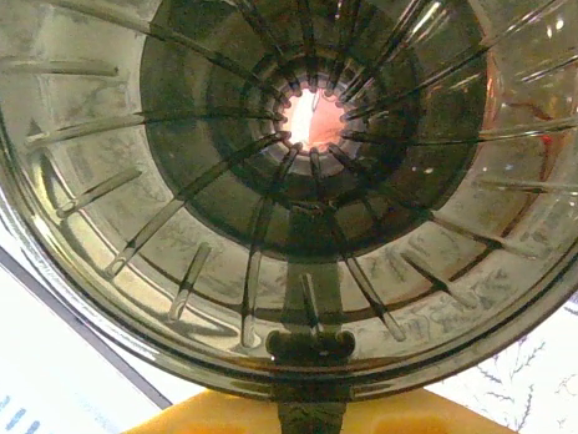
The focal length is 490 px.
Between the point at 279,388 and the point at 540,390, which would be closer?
the point at 279,388

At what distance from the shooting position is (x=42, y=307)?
273 millimetres

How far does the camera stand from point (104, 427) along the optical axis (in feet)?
0.89

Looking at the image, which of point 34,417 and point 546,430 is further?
point 34,417

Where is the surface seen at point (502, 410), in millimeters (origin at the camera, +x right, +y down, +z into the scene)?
(109, 99, 245)

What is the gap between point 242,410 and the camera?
75 millimetres

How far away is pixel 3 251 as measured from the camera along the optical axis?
0.28 metres

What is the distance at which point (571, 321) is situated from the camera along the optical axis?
23.8 cm

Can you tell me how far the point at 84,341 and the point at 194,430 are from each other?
0.747 ft

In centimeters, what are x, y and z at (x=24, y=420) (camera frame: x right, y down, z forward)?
(-14.9, 11.5, 27.8)

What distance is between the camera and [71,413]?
0.27m

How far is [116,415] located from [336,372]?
0.23 meters

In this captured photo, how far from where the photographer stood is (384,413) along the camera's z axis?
7.3 centimetres

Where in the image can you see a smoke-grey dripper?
(313,132)

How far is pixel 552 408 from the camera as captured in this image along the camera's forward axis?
0.24m

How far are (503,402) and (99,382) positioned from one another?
0.21 metres

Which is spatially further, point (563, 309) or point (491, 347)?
point (563, 309)

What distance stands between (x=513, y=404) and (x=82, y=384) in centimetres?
23.0
